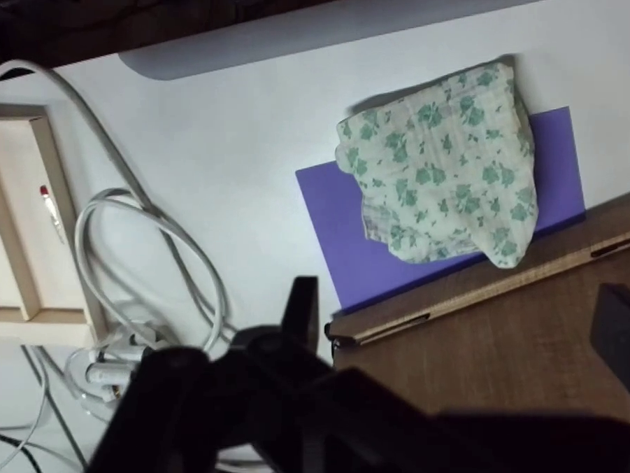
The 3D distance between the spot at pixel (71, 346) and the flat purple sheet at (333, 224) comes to 39.0 centimetres.
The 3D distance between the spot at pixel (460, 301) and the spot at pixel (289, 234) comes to 19.4 centimetres.
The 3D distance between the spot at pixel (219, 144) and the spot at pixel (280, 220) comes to 9.9 centimetres.
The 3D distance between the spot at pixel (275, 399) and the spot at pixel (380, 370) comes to 40.7 centimetres.
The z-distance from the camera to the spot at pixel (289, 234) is 55.4 centimetres.
